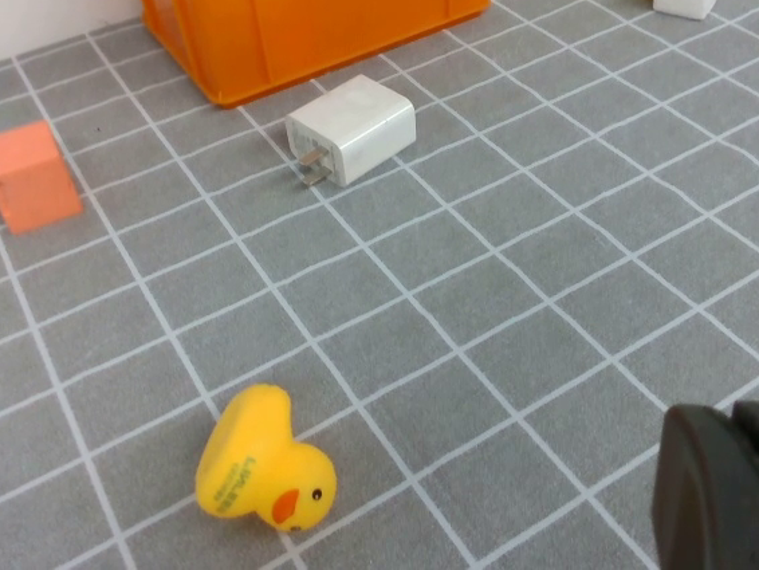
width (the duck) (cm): 4.5
